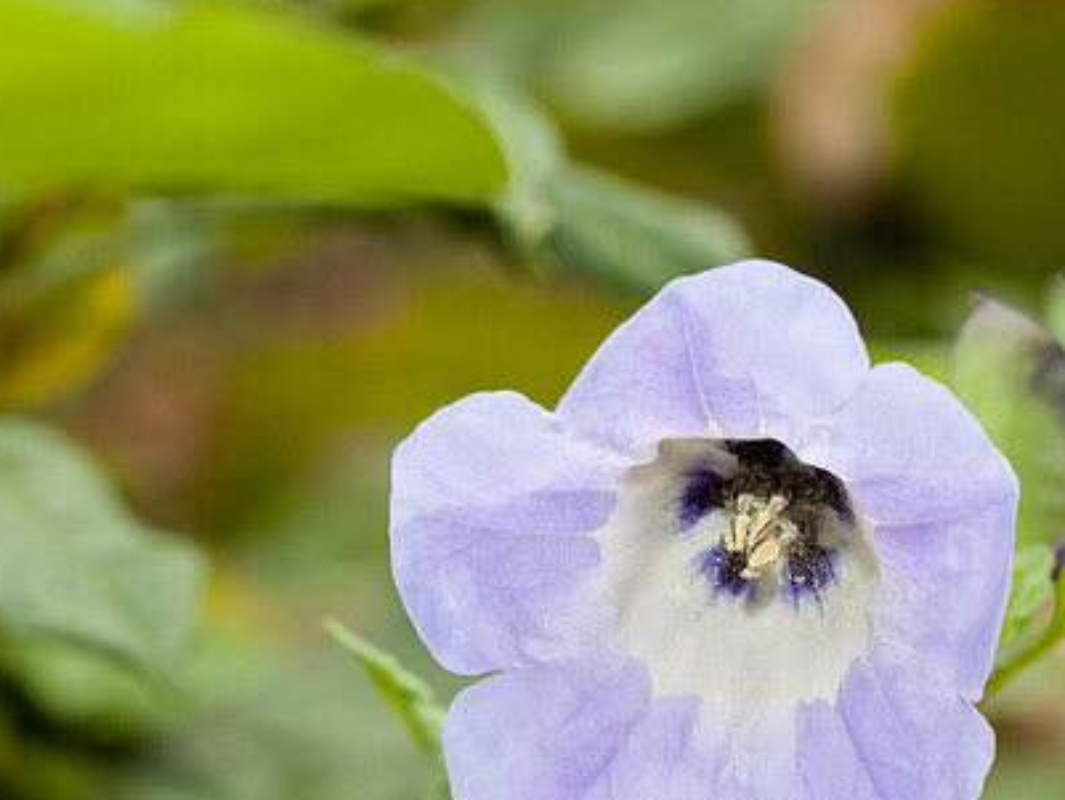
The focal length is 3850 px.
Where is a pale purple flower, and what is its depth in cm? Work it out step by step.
Pixel: (713, 596)
Edges: (450, 729), (994, 450)
Apparent size = √((994 - 450)² + (729 - 450)²) = 611 px
True size ≈ 3.8 cm
Depth = focal length · true size / apparent size = 3850 · 3.8 / 611 = 23.9 cm
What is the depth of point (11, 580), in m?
0.319
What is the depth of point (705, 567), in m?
0.255
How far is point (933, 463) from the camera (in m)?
0.228
